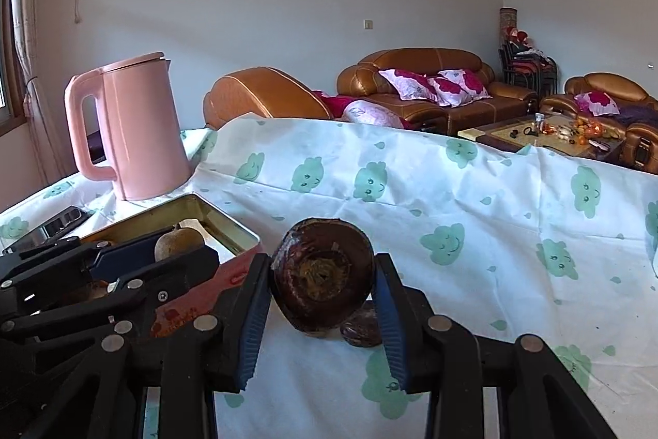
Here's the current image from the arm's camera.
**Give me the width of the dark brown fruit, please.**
3.6 cm

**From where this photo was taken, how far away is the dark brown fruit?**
10.4 cm

